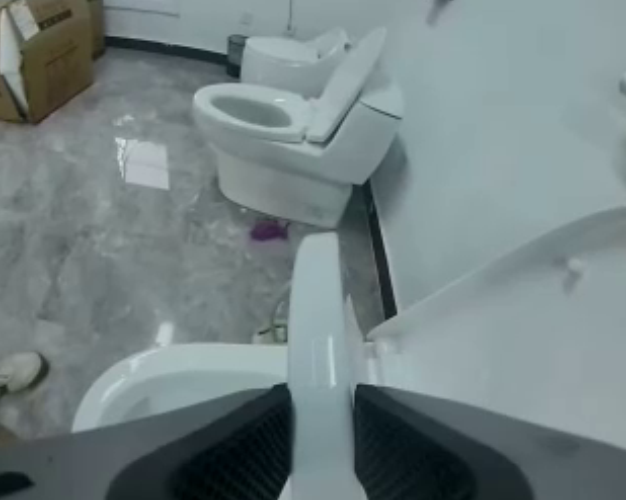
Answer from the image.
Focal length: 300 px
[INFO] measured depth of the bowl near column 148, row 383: 46.7 centimeters
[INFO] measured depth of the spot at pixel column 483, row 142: 78.6 centimeters
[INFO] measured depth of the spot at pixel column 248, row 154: 112.5 centimeters
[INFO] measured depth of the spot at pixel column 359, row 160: 108.6 centimeters
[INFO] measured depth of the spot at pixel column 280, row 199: 132.1 centimeters
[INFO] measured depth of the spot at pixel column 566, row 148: 51.4 centimeters
